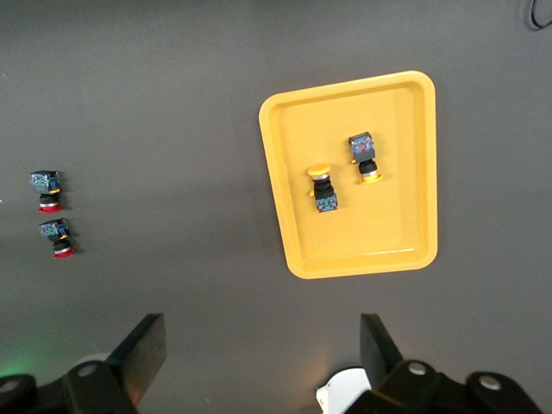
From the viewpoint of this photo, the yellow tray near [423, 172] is 54 cm away.
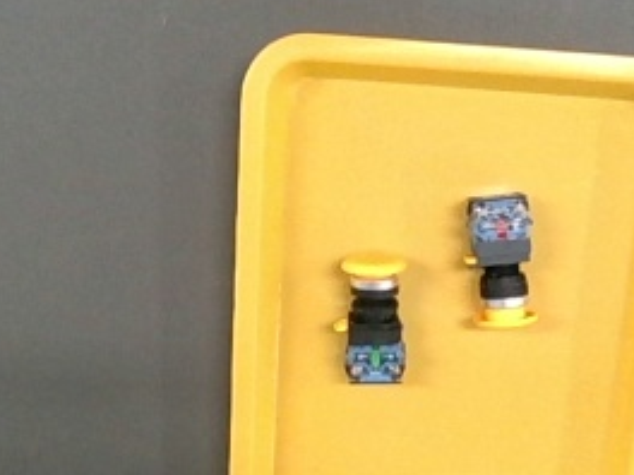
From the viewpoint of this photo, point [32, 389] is 60 cm away.
